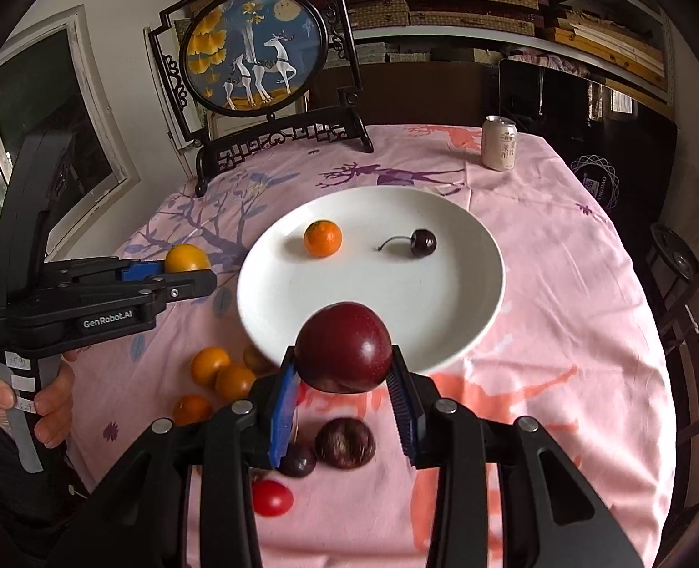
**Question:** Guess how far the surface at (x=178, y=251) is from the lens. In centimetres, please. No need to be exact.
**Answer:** 17

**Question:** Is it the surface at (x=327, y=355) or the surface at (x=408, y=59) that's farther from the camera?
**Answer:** surface at (x=408, y=59)

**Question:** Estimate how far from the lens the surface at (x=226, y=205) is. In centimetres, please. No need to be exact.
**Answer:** 45

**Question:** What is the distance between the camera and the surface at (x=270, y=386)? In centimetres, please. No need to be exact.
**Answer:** 9

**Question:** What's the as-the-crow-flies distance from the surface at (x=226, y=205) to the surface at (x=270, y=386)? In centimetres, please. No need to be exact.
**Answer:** 45

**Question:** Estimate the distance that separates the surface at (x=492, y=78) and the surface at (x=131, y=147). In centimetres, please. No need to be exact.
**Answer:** 164

